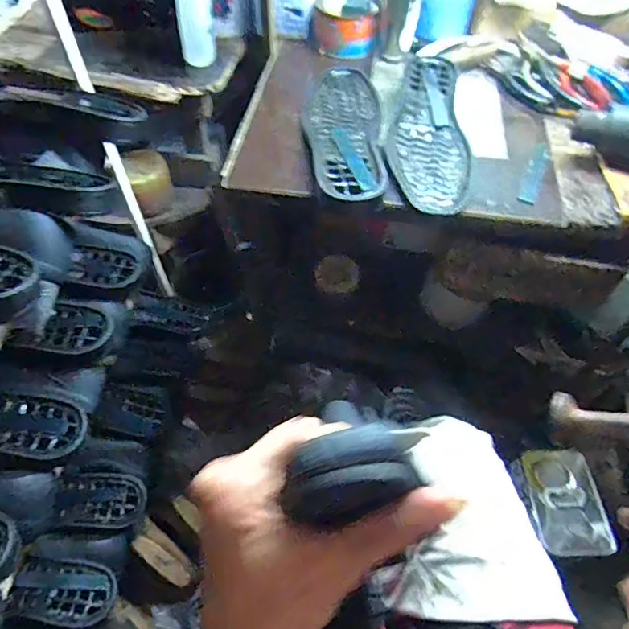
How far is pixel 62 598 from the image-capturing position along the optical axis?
0.643 metres

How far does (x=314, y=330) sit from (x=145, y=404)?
38.4 cm

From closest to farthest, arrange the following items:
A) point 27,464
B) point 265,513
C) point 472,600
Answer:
point 265,513 → point 472,600 → point 27,464

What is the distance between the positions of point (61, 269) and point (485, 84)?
2.111ft

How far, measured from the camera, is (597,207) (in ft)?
1.788

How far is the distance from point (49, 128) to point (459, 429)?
68.3 cm

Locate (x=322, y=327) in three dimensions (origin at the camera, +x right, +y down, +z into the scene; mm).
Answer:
(19, 29, 1033)

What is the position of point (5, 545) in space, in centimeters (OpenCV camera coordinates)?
(-31.8, 23.8, 48.1)

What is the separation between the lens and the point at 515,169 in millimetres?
576

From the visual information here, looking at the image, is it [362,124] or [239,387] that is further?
[239,387]

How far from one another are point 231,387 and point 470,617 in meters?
0.690

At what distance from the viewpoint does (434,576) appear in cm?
46.5

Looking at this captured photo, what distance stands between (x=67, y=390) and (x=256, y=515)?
48.4 cm

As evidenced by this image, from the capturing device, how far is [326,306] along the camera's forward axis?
1.020 m

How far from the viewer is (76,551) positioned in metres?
0.687

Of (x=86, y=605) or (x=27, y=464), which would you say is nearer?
(x=27, y=464)

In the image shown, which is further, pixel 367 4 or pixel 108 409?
pixel 108 409

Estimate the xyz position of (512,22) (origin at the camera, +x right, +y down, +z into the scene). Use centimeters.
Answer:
(31.3, -46.2, 73.9)

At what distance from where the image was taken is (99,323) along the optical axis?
2.069 ft

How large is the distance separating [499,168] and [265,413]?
702 mm

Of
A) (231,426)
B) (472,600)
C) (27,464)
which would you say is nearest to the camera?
(472,600)

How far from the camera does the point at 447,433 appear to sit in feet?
1.771

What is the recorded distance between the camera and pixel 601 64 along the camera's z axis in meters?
0.703
